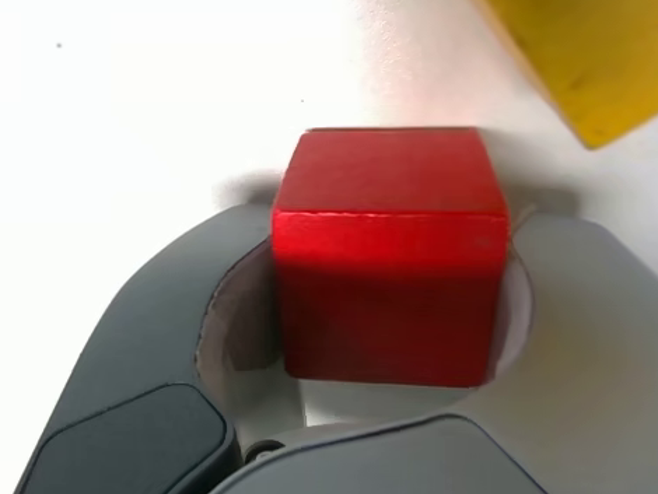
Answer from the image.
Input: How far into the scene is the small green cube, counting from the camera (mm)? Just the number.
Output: no small green cube in this image
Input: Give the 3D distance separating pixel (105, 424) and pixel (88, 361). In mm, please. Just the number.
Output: 13
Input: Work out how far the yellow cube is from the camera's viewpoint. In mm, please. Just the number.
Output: 78
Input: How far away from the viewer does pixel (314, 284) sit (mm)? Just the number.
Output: 101
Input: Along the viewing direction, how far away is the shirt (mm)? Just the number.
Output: shirt not found
